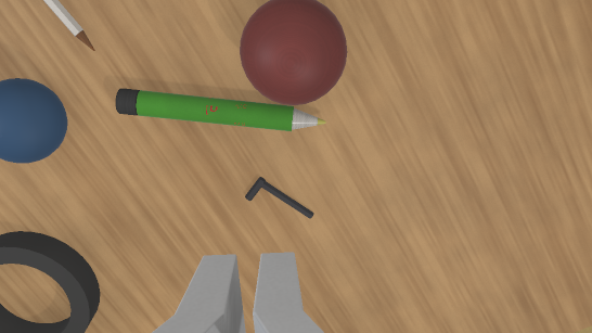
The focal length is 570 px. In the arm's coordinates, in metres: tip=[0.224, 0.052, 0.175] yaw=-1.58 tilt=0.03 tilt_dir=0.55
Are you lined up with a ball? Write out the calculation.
Ball: pixel (293, 50)
Spot straight below the gripper: (295, 57)
Error right in the picture: about -0.002 m
Error up in the picture: about 0.004 m
Picture right, in the arm's axes = (cos(yaw), sin(yaw)) = (cos(-1.58), sin(-1.58)) = (-0.009, -1.000)
Picture up, in the arm's axes = (-sin(yaw), cos(yaw)) = (1.000, -0.009)
Move = error right * picture right + error up * picture up = -0.002 * (-0.009, -1.000) + 0.004 * (1.000, -0.009) = (0.004, 0.002) m
Goal = tip + move = (0.224, 0.052) + (0.004, 0.002) = (0.228, 0.054) m
Length of the move = sqrt(0.004^2 + 0.002^2) = 0.004 m
Lined up (within 0.02 m)? 0.004 < 0.02, so yes
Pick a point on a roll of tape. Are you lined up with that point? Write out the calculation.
Roll of tape: pixel (12, 325)
Spot straight below the gripper: (295, 57)
Error right in the picture: about -0.251 m
Error up in the picture: about -0.226 m
Picture right, in the arm's axes = (cos(yaw), sin(yaw)) = (cos(-1.58), sin(-1.58)) = (-0.009, -1.000)
Picture up, in the arm's axes = (-sin(yaw), cos(yaw)) = (1.000, -0.009)
Move = error right * picture right + error up * picture up = -0.251 * (-0.009, -1.000) + (-0.226) * (1.000, -0.009) = (-0.224, 0.253) m
Goal = tip + move = (0.224, 0.052) + (-0.224, 0.253) = (0.000, 0.305) m
Length of the move = sqrt((-0.224)^2 + 0.253^2) = 0.338 m
Lined up (within 0.02 m)? 0.338 >= 0.02, so no
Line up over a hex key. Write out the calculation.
Hex key: pixel (279, 194)
Spot straight below the gripper: (295, 57)
Error right in the picture: about -0.021 m
Error up in the picture: about -0.115 m
Picture right, in the arm's axes = (cos(yaw), sin(yaw)) = (cos(-1.58), sin(-1.58)) = (-0.009, -1.000)
Picture up, in the arm's axes = (-sin(yaw), cos(yaw)) = (1.000, -0.009)
Move = error right * picture right + error up * picture up = -0.021 * (-0.009, -1.000) + (-0.115) * (1.000, -0.009) = (-0.115, 0.022) m
Goal = tip + move = (0.224, 0.052) + (-0.115, 0.022) = (0.109, 0.074) m
Length of the move = sqrt((-0.115)^2 + 0.022^2) = 0.117 m
Already lined up (within 0.02 m)? 0.117 >= 0.02, so no
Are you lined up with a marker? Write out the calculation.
Marker: pixel (213, 110)
Spot straight below the gripper: (295, 57)
Error right in the picture: about -0.062 m
Error up in the picture: about -0.045 m
Picture right, in the arm's axes = (cos(yaw), sin(yaw)) = (cos(-1.58), sin(-1.58)) = (-0.009, -1.000)
Picture up, in the arm's axes = (-sin(yaw), cos(yaw)) = (1.000, -0.009)
Move = error right * picture right + error up * picture up = -0.062 * (-0.009, -1.000) + (-0.045) * (1.000, -0.009) = (-0.044, 0.062) m
Goal = tip + move = (0.224, 0.052) + (-0.044, 0.062) = (0.180, 0.114) m
Length of the move = sqrt((-0.044)^2 + 0.062^2) = 0.076 m
Lined up (within 0.02 m)? 0.076 >= 0.02, so no
